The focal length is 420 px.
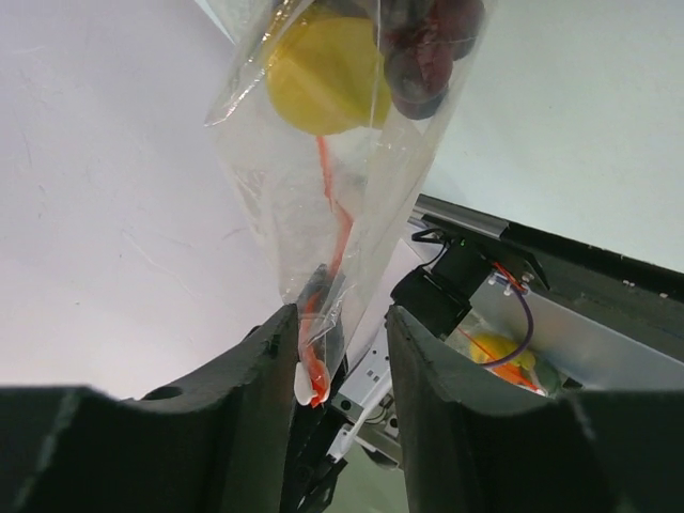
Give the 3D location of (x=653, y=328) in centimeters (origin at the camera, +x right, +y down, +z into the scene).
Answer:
(28.8, 6.8, 37.8)

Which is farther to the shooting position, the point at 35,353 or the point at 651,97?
the point at 35,353

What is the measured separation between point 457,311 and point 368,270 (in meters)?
0.354

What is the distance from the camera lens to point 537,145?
287 mm

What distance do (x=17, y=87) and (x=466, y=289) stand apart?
2.052ft

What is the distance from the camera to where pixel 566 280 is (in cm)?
43.2

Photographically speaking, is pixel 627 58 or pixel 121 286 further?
pixel 121 286

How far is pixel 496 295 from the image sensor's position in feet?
2.290

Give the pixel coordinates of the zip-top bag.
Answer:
(321, 192)

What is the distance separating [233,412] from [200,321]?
2.291 feet

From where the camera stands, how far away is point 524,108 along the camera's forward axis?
0.264 meters

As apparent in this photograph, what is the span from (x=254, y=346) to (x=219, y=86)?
24.32 inches

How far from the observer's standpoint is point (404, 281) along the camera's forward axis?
0.549m

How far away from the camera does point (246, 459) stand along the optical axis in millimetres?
70

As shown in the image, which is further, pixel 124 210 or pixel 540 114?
pixel 124 210

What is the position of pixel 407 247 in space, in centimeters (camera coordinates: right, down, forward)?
(13.6, -1.8, 88.1)

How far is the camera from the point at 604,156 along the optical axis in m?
0.248

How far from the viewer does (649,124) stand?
0.677 feet
